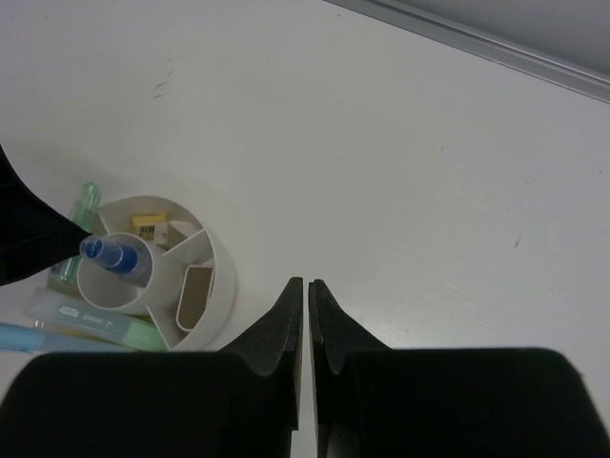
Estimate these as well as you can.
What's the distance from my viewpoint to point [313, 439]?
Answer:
about 35.3 cm
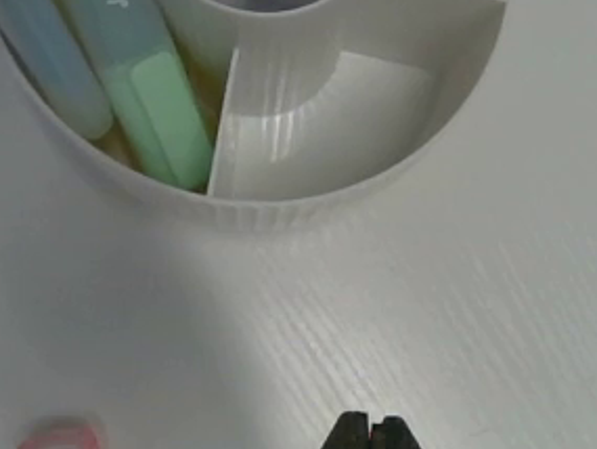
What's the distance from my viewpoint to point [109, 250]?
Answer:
about 31.5 cm
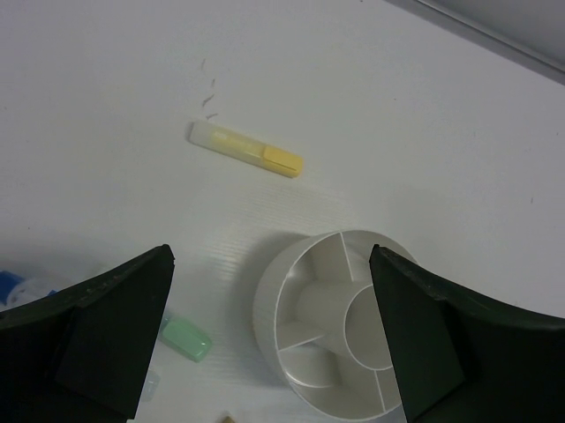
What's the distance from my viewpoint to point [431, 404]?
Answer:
about 9.1 cm
